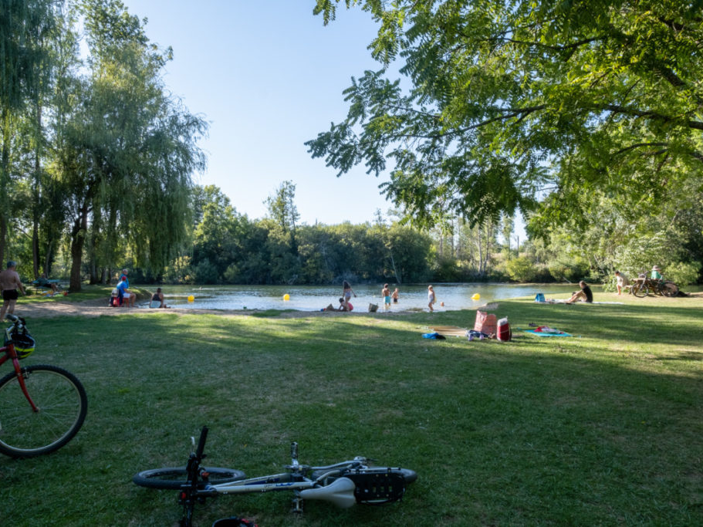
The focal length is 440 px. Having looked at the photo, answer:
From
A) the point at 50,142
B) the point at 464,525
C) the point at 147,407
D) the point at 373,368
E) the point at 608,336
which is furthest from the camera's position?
the point at 50,142

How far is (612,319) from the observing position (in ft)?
47.5

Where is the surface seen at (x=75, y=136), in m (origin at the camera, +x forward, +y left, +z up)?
(20.02, 12.54, 5.78)

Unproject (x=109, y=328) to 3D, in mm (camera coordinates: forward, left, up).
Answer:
(11596, 6372, -1706)

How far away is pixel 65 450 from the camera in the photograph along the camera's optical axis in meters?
3.90

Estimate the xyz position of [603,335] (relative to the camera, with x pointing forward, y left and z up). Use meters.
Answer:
(10.98, -6.31, -1.79)

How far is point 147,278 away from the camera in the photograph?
54.8 meters

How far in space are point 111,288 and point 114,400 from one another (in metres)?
24.3

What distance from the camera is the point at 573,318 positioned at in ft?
48.8

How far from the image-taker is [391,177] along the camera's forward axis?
717cm

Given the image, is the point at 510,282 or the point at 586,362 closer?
the point at 586,362

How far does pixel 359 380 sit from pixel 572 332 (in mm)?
7715

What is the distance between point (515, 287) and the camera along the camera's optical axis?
5101 centimetres

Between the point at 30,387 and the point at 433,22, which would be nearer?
the point at 30,387

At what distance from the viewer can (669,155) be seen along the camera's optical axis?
7.97 m

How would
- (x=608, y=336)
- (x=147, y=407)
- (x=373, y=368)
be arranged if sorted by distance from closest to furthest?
1. (x=147, y=407)
2. (x=373, y=368)
3. (x=608, y=336)

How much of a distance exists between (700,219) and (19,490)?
133ft

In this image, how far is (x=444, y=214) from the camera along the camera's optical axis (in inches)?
285

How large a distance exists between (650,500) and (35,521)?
4152 mm

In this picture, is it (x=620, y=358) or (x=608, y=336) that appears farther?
(x=608, y=336)

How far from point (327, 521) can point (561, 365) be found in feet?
19.2

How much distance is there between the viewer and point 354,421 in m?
4.60

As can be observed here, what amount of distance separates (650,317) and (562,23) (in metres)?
13.4
